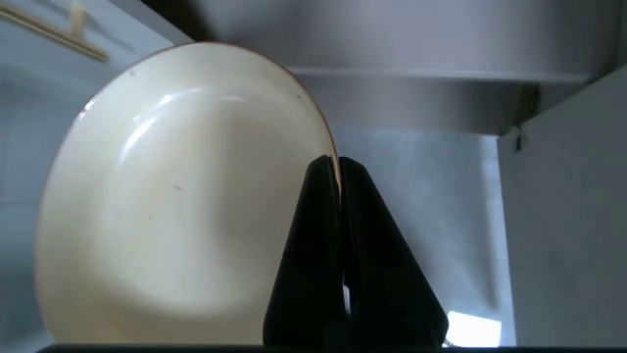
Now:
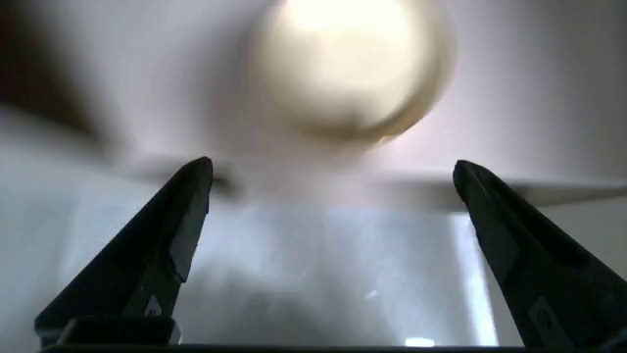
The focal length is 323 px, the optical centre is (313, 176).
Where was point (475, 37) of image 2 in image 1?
out of view
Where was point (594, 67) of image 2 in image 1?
out of view
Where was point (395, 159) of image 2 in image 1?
[401, 58]
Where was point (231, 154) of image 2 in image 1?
[280, 60]
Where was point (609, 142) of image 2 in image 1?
[574, 35]
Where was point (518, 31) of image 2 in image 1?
out of view
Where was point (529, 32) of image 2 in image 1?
out of view
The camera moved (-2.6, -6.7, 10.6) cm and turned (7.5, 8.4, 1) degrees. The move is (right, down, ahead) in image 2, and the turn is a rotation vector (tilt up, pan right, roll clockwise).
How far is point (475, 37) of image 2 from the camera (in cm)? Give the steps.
Match in image 1: out of view, so can't triangulate
Estimated depth ≈ 27.0 cm
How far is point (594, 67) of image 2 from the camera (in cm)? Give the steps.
Match in image 1: out of view, so can't triangulate
Estimated depth ≈ 25.0 cm
